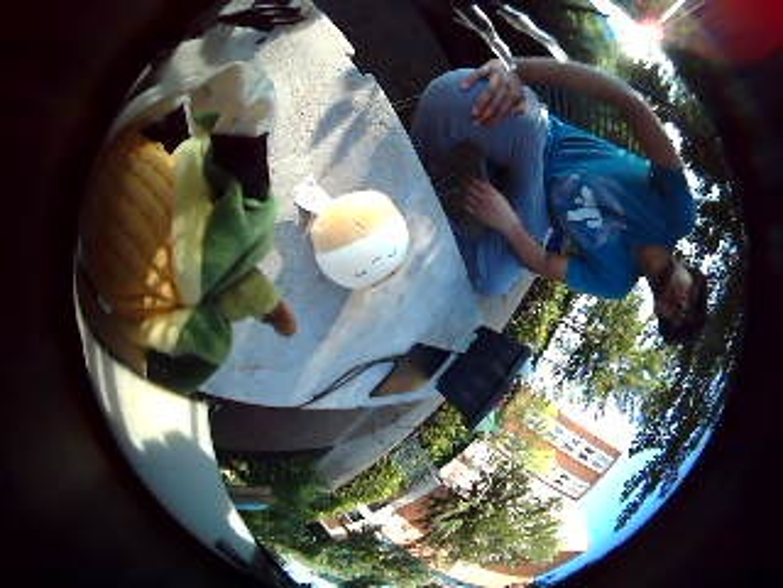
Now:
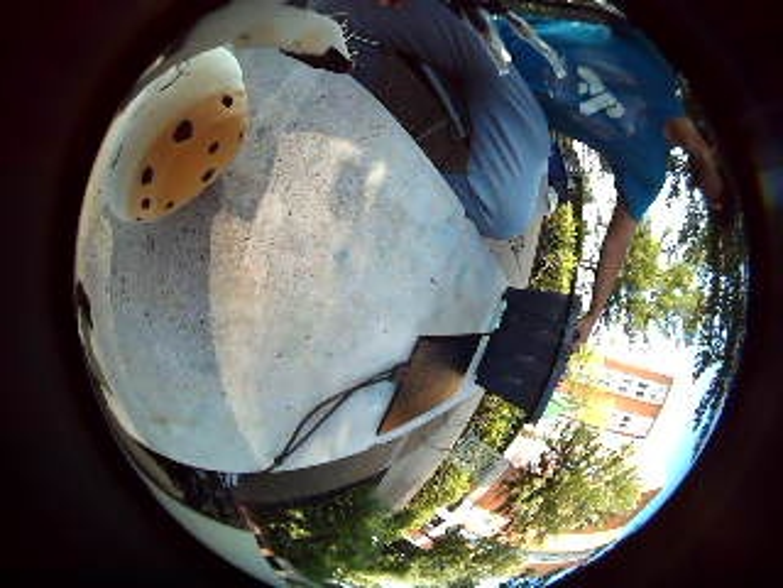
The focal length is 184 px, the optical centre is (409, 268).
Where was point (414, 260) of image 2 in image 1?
[428, 301]
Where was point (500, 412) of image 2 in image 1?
[445, 430]
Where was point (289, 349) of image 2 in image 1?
[361, 334]
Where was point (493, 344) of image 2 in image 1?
[458, 362]
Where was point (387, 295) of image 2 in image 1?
[410, 317]
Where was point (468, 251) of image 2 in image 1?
[459, 297]
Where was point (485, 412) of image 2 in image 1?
[432, 426]
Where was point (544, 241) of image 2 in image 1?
[534, 287]
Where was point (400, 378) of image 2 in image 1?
[397, 363]
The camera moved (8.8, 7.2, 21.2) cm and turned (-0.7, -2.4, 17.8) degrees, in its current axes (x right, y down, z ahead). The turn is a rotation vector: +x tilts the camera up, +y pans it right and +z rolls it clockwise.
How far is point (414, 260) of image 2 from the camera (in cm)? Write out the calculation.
Match in image 1: (428, 301)
Lens distortion: small
Without the rotation = (428, 301) rotated by (0.7, 2.4, -17.8) degrees = (445, 290)
Parallax in x = 445 - 414 = 31 px
Pixels from centre = 445 - 409 = 36 px
Depth = (focal length * move right - pixels from centre * move ahead) / parallax = (184 * 8.8 - 36 * 21.2) / 31 = (1619.2 - 763.2) / 31 = 856 / 31 = 27.6 cm
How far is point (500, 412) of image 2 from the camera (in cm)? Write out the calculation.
Match in image 1: (445, 430)
Lens distortion: too large to triangulate
Estimated depth ~ 302.5 cm
